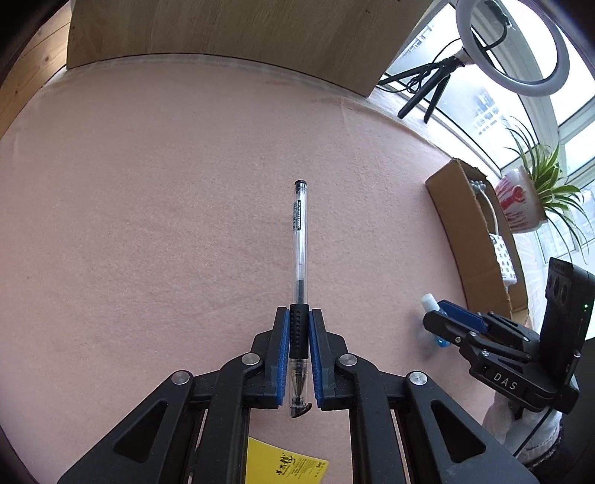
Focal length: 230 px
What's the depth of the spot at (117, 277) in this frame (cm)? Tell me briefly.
11.7 cm, roughly.

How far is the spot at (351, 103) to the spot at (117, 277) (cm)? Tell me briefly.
Around 38.1 cm, point to point.

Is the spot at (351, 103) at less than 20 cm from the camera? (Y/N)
N

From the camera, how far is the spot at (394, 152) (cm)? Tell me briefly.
29.9 cm from the camera.

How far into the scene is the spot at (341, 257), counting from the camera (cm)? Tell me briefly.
It's 19.3 cm away.

